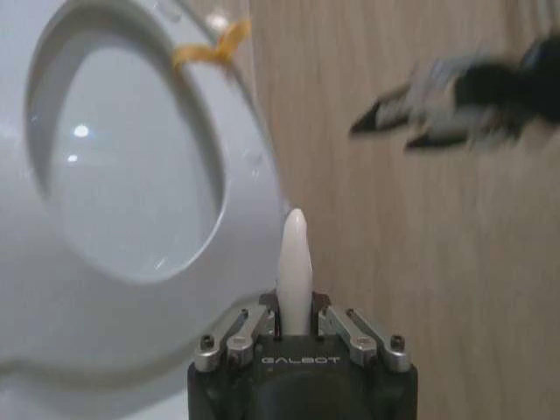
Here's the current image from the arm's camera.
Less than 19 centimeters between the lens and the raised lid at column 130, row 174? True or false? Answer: false
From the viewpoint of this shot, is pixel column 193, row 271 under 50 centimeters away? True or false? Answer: true
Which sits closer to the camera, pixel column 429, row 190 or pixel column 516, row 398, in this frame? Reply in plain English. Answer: Pixel column 516, row 398 is nearer.
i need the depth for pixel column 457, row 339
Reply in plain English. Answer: Somewhere near 48 centimeters.
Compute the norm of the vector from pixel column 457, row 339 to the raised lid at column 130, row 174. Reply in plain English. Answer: About 55 centimeters, straight-line.
